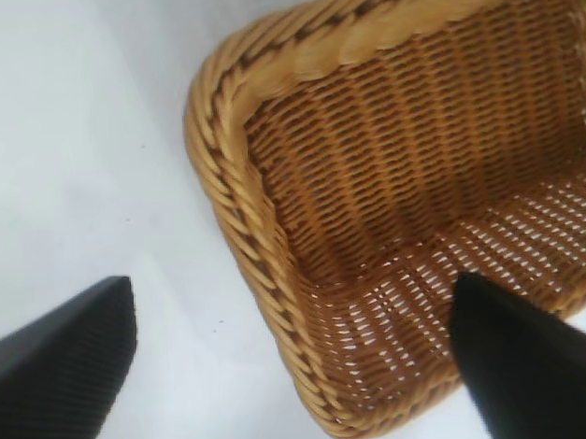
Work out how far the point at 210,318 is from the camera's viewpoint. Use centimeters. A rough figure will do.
The depth is 28 cm.
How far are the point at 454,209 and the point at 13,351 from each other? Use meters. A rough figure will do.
Looks like 0.28 m.
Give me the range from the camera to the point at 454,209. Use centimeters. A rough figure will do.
31 cm or so.
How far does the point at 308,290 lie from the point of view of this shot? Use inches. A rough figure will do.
Roughly 11 in from the viewpoint.
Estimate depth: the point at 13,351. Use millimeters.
Somewhere near 83 mm.
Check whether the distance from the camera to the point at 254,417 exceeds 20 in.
nope
